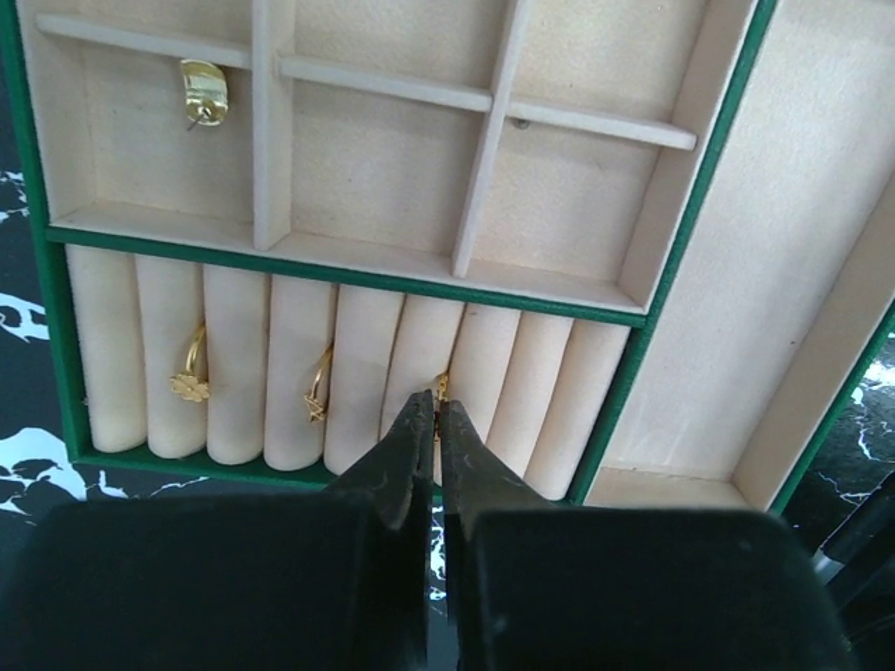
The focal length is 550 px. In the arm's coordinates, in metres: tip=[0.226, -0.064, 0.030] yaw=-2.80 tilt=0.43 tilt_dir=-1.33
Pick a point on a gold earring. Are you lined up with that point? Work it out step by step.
Gold earring: pixel (188, 385)
Where the gripper would land: (440, 380)
Error right in the picture ~ -0.067 m
Error up in the picture ~ 0.009 m
Picture right, in the arm's axes = (cos(yaw), sin(yaw)) = (cos(-2.80), sin(-2.80)) = (-0.942, -0.335)
Picture up, in the arm's axes = (-sin(yaw), cos(yaw)) = (0.335, -0.942)
Move = error right * picture right + error up * picture up = -0.067 * (-0.942, -0.335) + 0.009 * (0.335, -0.942) = (0.066, 0.014) m
New position = tip + move = (0.226, -0.064) + (0.066, 0.014) = (0.292, -0.050) m
Length of the move = sqrt(0.066**2 + 0.014**2) = 0.067 m
Lined up (within 0.02 m)? 0.067 >= 0.02, so no
